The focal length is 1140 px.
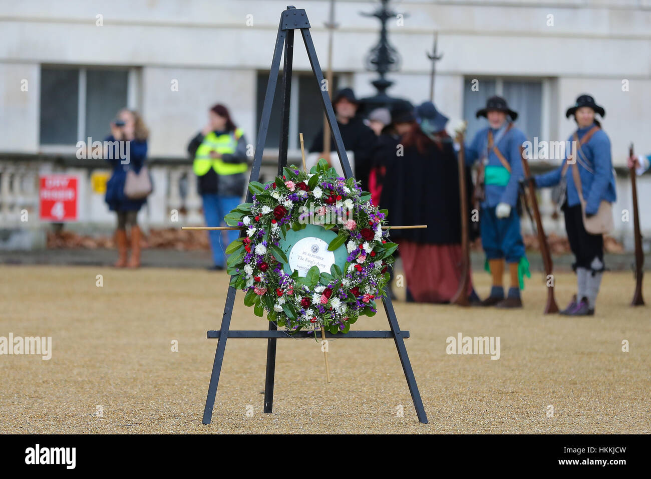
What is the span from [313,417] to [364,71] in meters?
14.2

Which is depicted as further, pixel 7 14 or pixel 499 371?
pixel 7 14

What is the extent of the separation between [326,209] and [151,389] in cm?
178

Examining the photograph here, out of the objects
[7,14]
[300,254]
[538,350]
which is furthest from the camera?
[7,14]

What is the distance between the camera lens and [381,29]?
15.3m

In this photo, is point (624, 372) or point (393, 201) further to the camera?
point (393, 201)

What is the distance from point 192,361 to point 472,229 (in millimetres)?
4643

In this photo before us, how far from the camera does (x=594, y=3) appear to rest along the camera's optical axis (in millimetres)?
19406

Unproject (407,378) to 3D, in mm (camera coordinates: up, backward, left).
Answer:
(-627, -5160, -373)

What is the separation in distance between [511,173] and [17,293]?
16.5ft

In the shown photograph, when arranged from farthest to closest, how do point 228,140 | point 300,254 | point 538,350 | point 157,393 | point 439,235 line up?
point 228,140, point 439,235, point 538,350, point 157,393, point 300,254

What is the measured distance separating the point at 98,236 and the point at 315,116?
4.32 m

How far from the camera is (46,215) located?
1745 cm

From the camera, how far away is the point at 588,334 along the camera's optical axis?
8.78 metres

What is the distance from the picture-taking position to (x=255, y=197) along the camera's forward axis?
5.07 m

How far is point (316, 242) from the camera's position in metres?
5.05

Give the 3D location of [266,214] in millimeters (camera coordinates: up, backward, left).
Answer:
(111, -5008, 259)

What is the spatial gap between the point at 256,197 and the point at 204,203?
9.49 meters

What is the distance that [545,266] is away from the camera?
1052 cm

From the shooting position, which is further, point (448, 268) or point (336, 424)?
point (448, 268)

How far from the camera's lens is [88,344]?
7977mm

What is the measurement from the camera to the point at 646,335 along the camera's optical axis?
8758 millimetres

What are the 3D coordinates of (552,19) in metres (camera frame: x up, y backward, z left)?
(3.72, -19.27, -3.83)
